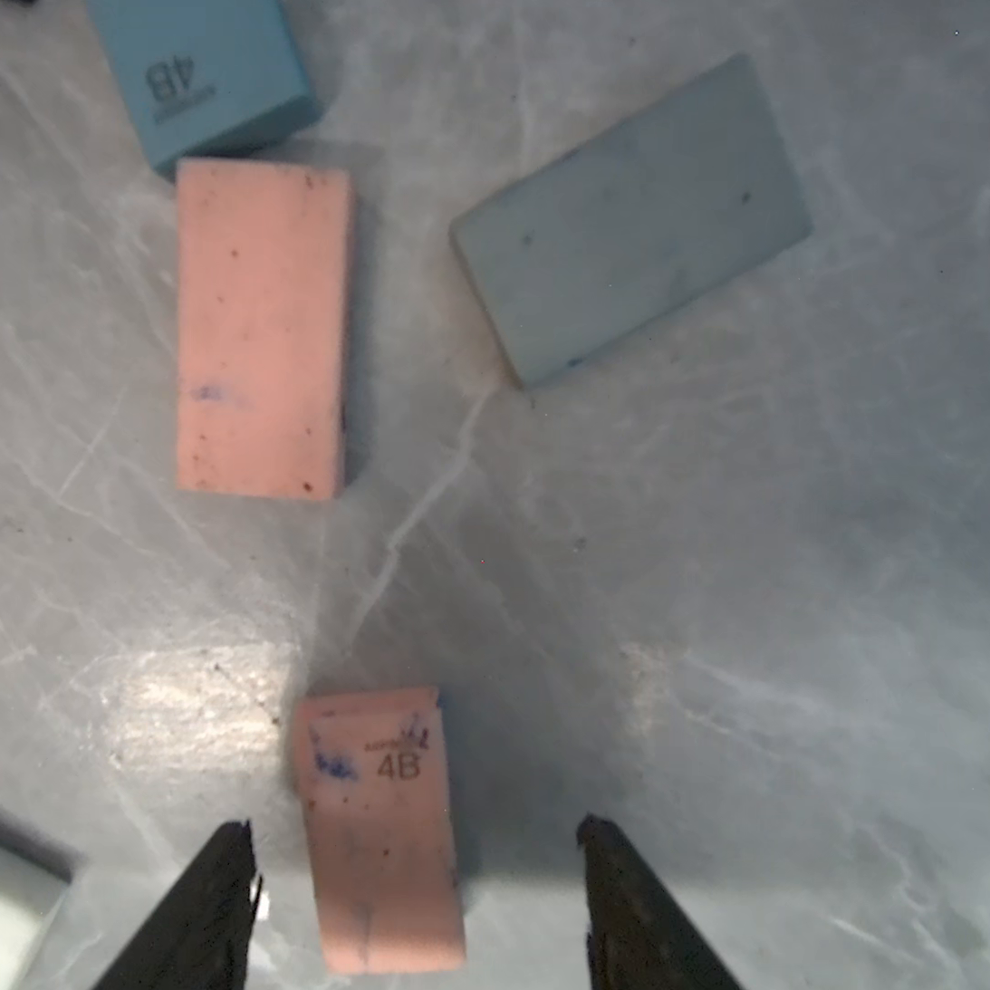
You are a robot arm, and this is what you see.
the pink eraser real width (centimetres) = 2.4
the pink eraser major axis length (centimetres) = 4.6
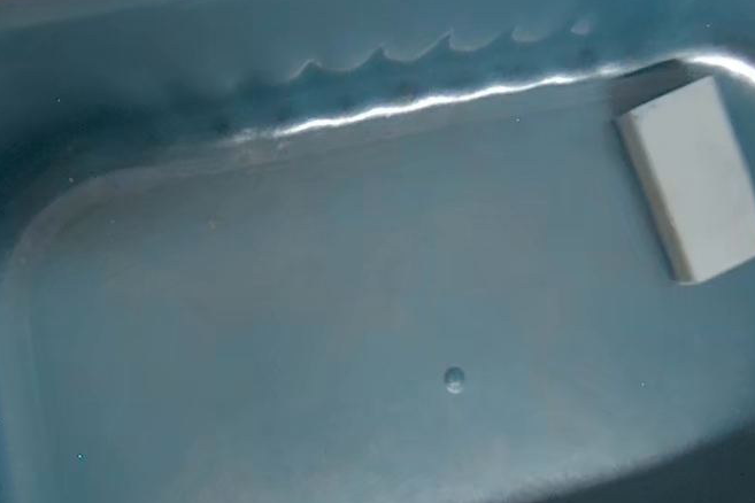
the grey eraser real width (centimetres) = 2.7
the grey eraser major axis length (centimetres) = 4.5
